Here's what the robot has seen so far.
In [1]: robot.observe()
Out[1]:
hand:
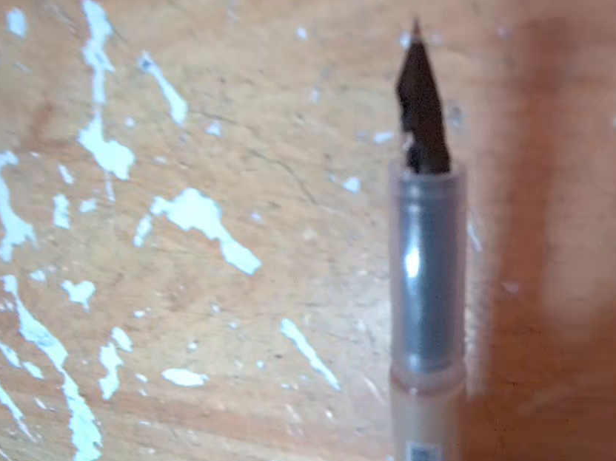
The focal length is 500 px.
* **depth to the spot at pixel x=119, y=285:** 5.9 in
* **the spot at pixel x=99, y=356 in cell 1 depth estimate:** 6.6 in
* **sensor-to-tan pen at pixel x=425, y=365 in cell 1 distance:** 2.7 in
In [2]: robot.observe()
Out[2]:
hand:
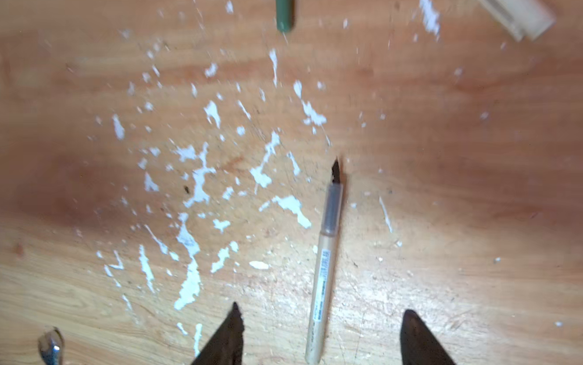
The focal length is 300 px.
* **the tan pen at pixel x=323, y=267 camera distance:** 7.5 in
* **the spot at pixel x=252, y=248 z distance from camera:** 8.6 in
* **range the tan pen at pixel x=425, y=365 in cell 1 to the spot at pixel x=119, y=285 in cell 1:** 4.1 in
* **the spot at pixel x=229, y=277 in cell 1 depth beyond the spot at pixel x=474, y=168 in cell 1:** 1.7 in
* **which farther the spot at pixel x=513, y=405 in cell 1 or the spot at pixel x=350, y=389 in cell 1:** the spot at pixel x=350, y=389 in cell 1
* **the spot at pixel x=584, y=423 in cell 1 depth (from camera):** 3.1 in
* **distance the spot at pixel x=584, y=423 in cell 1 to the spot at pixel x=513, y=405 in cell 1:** 0.5 in
